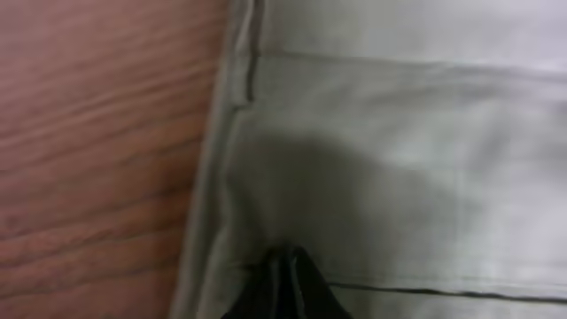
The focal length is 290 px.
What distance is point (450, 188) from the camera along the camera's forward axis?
0.113 m

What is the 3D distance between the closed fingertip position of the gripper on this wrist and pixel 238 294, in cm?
2.5

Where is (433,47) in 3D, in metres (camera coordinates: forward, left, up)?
(0.121, -0.063, 0.048)

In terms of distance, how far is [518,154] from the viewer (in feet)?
0.377

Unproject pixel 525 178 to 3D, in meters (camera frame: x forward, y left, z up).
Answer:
(0.114, -0.096, -0.007)

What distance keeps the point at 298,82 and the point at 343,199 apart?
50 millimetres

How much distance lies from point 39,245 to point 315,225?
104 mm

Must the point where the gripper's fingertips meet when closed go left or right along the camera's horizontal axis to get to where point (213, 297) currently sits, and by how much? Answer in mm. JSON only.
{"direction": "left", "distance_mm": 25}

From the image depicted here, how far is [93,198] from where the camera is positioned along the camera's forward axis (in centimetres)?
10.9

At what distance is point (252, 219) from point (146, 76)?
0.238 feet

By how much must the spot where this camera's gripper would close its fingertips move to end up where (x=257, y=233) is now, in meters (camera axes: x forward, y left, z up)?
(0.014, 0.010, 0.006)

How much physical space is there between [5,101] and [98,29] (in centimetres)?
4.7

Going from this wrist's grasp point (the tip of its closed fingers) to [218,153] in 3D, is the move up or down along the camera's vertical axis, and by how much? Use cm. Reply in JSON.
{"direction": "up", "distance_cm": 3.6}

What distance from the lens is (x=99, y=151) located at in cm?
11.2

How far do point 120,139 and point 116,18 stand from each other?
54mm

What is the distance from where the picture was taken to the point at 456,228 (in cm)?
11.2

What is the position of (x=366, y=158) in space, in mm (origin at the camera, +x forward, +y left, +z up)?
(114, -32, 1)

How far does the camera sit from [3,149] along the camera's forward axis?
11.2 cm

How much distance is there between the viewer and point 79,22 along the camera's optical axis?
12.1 centimetres

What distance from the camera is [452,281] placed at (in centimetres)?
10.9

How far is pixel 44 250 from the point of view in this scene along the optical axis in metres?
0.106

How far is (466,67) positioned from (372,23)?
0.143ft
